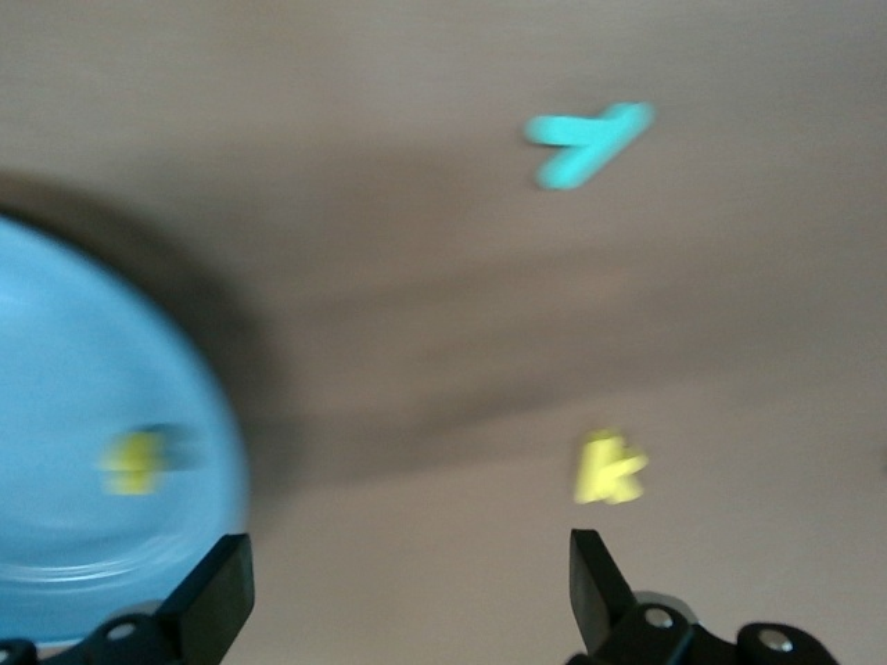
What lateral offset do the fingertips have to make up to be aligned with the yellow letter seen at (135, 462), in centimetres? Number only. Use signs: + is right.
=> -11.4
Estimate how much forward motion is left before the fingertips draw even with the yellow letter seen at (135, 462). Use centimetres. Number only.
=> 4.8
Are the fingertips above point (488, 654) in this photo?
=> yes
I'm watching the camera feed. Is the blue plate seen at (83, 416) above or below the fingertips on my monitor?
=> above
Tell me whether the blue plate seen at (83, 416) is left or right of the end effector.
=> left
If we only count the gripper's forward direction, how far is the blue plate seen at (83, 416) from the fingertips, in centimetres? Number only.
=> 4.8
